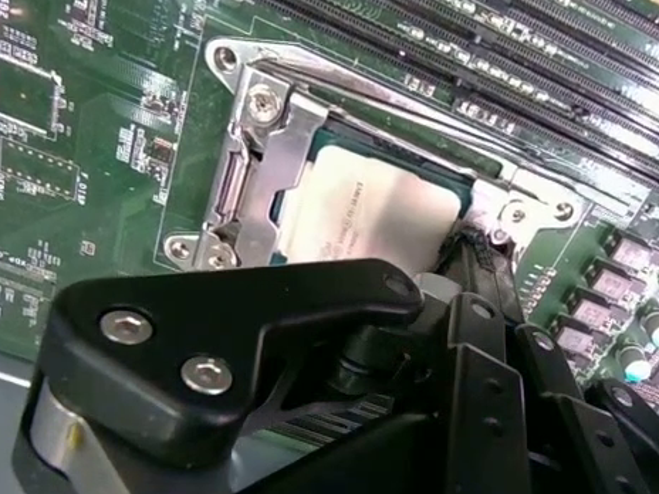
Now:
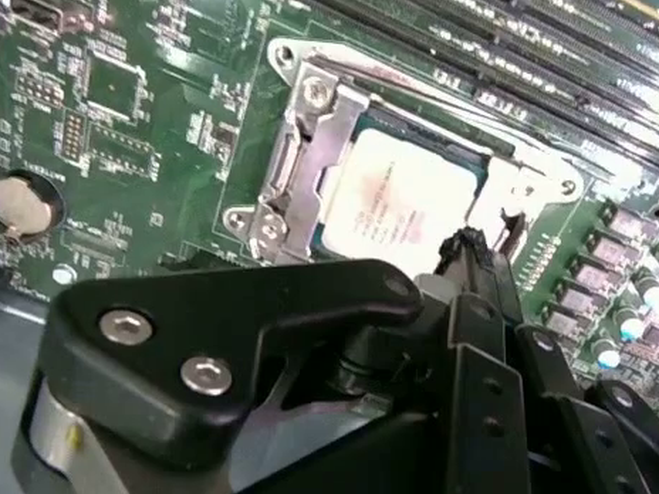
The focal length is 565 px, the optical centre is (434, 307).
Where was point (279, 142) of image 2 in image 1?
[223, 161]
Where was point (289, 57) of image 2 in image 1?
[231, 60]
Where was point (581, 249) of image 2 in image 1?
[580, 281]
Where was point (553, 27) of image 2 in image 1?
[545, 24]
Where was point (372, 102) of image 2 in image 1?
[332, 114]
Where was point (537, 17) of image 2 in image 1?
[526, 12]
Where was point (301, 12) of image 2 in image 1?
[243, 6]
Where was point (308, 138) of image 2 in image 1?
[259, 156]
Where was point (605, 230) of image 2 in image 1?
[608, 260]
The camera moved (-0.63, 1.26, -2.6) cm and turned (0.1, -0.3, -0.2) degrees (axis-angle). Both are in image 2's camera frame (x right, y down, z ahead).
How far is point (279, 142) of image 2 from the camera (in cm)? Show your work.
Same point in image 1: (223, 161)
Lens distortion: small
With the camera's turn undone = (223, 161) rotated by (-0.1, 0.3, 0.2) degrees = (227, 162)
Shift in x = 227 - 279 = -52 px
Pixels from centre = 227 - 434 = -207 px
Depth = (focal length * move right - pixels from centre * move ahead) / shift = (565 * (-0.63) - (-207) * (-2.6)) / (-52) = (-355.95 - 538.2) / (-52) = -894.15 / (-52) = 17.2 cm
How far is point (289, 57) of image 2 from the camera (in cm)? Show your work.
Same point in image 1: (231, 60)
Lens distortion: small
With the camera's turn undone = (231, 60) rotated by (-0.1, 0.3, 0.2) degrees = (235, 61)
Shift in x = 235 - 289 = -54 px
Pixels from centre = 235 - 434 = -199 px
Depth = (focal length * move right - pixels from centre * move ahead) / shift = (565 * (-0.63) - (-199) * (-2.6)) / (-54) = (-355.95 - 517.4) / (-54) = -873.35 / (-54) = 16.2 cm
